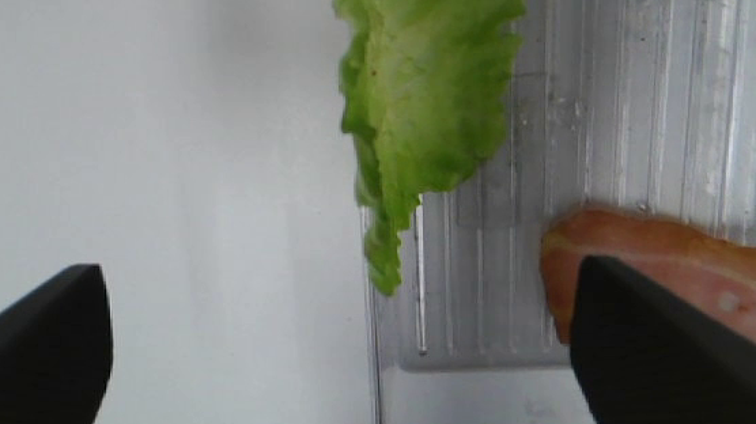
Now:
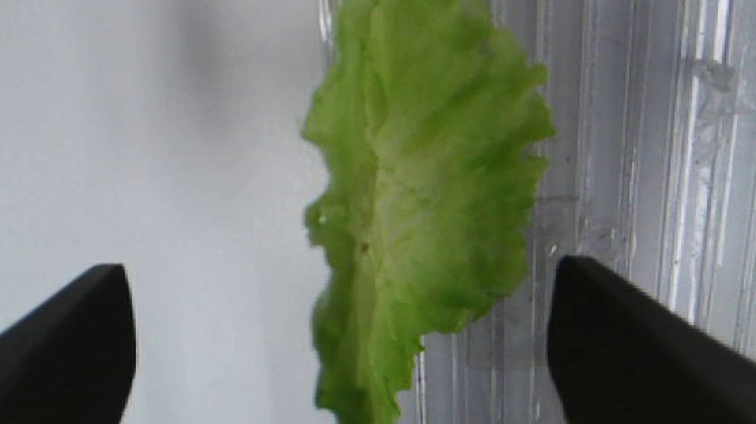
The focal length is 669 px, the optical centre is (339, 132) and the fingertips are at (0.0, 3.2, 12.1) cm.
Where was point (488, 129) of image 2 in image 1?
[472, 10]
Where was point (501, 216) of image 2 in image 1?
[483, 87]
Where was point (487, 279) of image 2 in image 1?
[472, 143]
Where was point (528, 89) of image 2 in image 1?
out of view
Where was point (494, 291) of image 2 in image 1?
[478, 154]
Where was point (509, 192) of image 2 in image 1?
[489, 65]
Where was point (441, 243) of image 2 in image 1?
[433, 109]
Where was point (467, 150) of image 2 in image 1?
[454, 27]
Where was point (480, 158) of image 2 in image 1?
[466, 35]
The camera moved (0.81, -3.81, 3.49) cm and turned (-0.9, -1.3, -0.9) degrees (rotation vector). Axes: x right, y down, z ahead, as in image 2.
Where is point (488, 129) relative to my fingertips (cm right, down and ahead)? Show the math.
Match in image 1: (472, 10)
Lens distortion: small
Without the rotation = (472, 10) rotated by (0.9, 1.3, 0.9) degrees = (490, 1)
Disparity in y = 1 − 129 = -128 px
Pixels from centre = 1 − 132 = -131 px
Depth = (focal length × move down − pixels from centre × move ahead) / disparity = (669 × (-3.81) − (-131) × 3.49) / (-128) = (-2548.89 − (-457.19)) / (-128) = -2091.7 / (-128) = 16.3 cm
Right of the camera = (x − centre x) × depth / focal length = (488 − 339) × 16.3 / 669 = 3.6 cm
Down from the camera = (y − centre y) × depth / focal length = (129 − 132) × 16.3 / 669 = -0.1 cm
From the fingertips = (right, down, depth) − fingertips = (3.6, -0.1, 16.3) − (0.0, 3.2, 12.1) = (3.6, -3.3, 4.2) cm
Between the fingers? no
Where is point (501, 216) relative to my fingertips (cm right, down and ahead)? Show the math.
Match in image 1: (483, 87)
Lens distortion: small
Without the rotation = (483, 87) rotated by (0.9, 1.3, 0.9) degrees = (500, 79)
Disparity in y = 79 − 216 = -137 px
Pixels from centre = 79 − 132 = -53 px
Depth = (focal length × move down − pixels from centre × move ahead) / disparity = (669 × (-3.81) − (-53) × 3.49) / (-137) = (-2548.89 − (-184.97)) / (-137) = -2363.92 / (-137) = 17.3 cm
Right of the camera = (x − centre x) × depth / focal length = (501 − 339) × 17.3 / 669 = 4.2 cm
Down from the camera = (y − centre y) × depth / focal length = (216 − 132) × 17.3 / 669 = 2.2 cm
From the fingertips = (right, down, depth) − fingertips = (4.2, 2.2, 17.3) − (0.0, 3.2, 12.1) = (4.2, -1.0, 5.2) cm
Between the fingers? no
